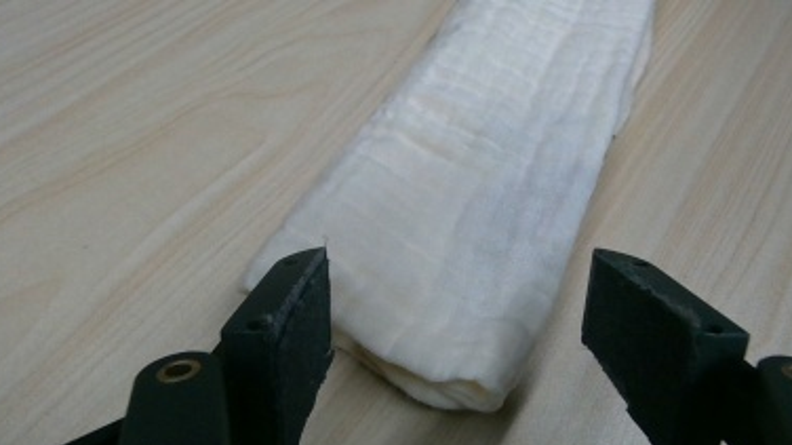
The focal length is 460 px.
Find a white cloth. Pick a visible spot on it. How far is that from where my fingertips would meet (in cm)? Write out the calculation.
Where the fingertips would meet: pixel (458, 283), depth ~ 11.4 cm
White cloth: pixel (443, 211), depth ~ 14.4 cm
Forward = object depth - fingertip depth = 14.4 - 11.4 = 3.0 cm
Right of the fingertips ~ -0.2 cm
Down from the fingertips ~ -2.0 cm
Total distance = sqrt(forward**2 + right**2 + down**2) = sqrt(3.0**2 + (-0.2)**2 + (-2.0)**2) = 3.6 cm
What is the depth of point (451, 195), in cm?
14.7
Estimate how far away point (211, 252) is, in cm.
13.5
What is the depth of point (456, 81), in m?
0.167
